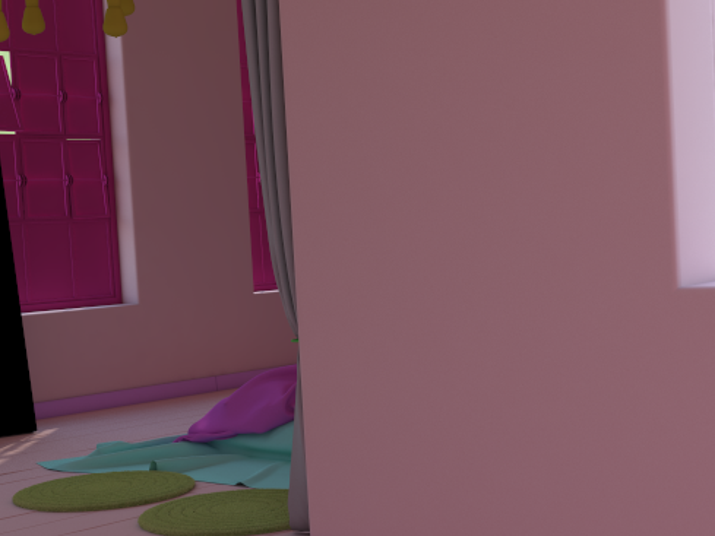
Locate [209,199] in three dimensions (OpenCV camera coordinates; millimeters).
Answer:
(-1107, -514, 9791)

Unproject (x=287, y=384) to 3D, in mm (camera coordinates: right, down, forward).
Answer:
(-358, 598, 6619)

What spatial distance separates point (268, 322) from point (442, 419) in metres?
6.41

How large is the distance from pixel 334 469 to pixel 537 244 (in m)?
1.10

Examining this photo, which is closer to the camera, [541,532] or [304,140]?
[541,532]

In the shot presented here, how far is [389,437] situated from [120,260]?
575 centimetres

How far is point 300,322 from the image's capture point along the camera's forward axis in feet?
13.9

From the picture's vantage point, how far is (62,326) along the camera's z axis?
8.84 meters

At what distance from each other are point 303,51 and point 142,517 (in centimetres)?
209

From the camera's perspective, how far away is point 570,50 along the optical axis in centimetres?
345

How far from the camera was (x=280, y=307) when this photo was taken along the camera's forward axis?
10274mm

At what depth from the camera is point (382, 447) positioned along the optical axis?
4015 mm

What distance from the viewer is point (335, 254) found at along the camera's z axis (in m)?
4.11

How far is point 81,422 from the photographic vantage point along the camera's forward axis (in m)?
8.38

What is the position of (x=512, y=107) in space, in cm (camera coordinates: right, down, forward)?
(43, -44, 360)

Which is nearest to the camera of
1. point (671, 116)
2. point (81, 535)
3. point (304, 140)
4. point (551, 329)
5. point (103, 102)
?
point (671, 116)

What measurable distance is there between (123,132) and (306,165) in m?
5.37

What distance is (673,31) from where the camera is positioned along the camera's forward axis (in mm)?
3274

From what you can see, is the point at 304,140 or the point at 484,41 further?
the point at 304,140

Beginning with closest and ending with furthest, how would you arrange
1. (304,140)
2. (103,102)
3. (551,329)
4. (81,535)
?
(551,329)
(304,140)
(81,535)
(103,102)

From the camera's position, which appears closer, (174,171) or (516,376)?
(516,376)

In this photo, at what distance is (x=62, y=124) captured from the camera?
912 centimetres

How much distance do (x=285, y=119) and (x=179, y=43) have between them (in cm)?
561
